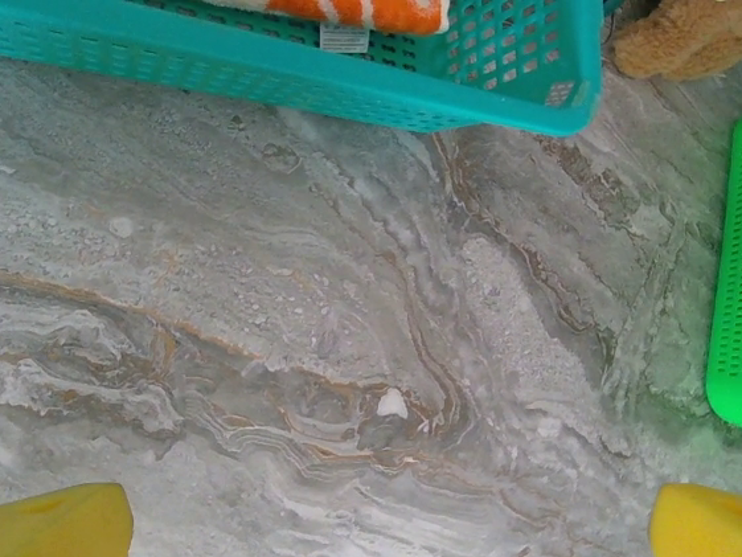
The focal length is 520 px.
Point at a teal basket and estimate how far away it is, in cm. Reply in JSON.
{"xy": [515, 62], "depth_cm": 29.5}
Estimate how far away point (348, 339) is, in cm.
30.9
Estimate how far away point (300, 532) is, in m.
0.289
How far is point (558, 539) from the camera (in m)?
0.378
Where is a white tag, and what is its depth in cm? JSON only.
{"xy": [339, 39], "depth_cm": 30.2}
